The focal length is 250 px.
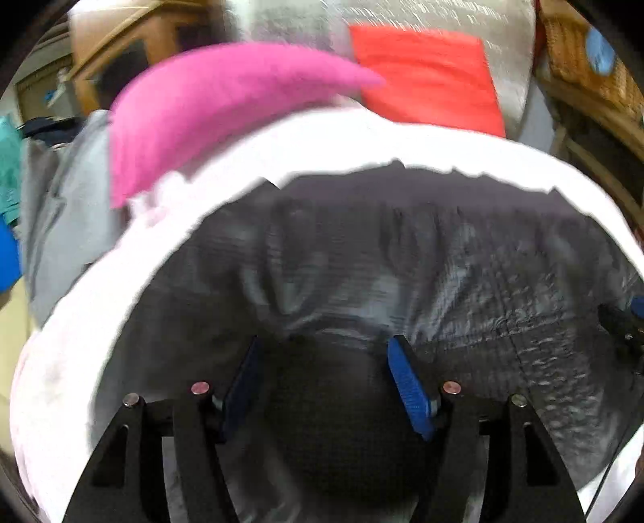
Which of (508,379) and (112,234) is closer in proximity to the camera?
(508,379)

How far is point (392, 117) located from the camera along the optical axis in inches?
16.22

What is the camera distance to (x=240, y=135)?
0.873 ft

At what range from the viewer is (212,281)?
142 millimetres

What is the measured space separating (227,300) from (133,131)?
7.94 inches

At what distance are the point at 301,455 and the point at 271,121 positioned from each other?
334mm

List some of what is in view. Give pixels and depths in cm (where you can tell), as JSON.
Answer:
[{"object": "large dark grey garment", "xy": [443, 262]}, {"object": "grey jacket", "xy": [65, 209]}, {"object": "white sheet", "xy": [362, 141], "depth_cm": 29.2}, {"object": "red cushion", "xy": [427, 77], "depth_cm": 37.7}, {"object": "pink pillow", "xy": [209, 105], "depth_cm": 18.0}]

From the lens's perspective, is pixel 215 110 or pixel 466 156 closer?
pixel 215 110

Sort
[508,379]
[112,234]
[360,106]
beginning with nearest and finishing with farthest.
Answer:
1. [508,379]
2. [112,234]
3. [360,106]

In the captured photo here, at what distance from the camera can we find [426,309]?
0.117 m

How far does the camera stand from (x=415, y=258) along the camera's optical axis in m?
0.135

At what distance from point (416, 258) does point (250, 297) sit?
0.097 metres

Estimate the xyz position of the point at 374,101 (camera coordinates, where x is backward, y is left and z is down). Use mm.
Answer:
(-414, -109, -363)

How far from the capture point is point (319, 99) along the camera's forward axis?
26.4cm

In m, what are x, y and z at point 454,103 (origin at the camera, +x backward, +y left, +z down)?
(-0.383, -0.287, -0.372)

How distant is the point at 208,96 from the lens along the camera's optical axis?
175 millimetres

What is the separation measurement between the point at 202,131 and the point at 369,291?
9.10 inches

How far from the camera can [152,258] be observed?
0.234m
